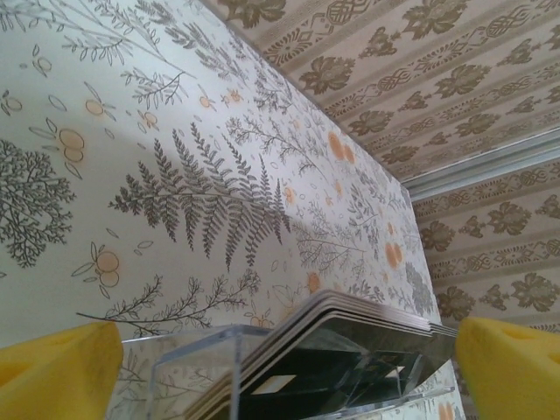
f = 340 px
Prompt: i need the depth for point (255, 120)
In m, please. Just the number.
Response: 0.300

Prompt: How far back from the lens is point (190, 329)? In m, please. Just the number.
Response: 0.181

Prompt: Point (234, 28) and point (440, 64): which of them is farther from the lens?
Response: point (440, 64)

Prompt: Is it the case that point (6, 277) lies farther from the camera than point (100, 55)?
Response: no

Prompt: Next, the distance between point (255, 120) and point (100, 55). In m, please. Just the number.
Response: 0.138

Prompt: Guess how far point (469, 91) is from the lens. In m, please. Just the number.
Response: 0.494

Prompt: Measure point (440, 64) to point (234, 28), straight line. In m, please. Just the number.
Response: 0.267

